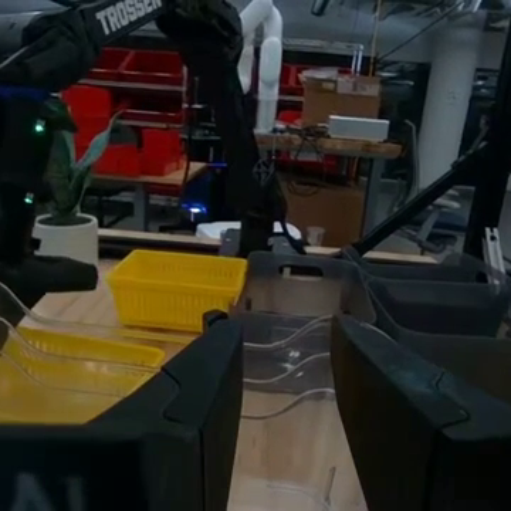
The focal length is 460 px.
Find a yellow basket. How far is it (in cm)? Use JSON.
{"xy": [169, 286], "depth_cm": 52.6}
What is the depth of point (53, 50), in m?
0.356
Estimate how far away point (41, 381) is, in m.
0.427
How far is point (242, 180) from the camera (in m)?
0.701
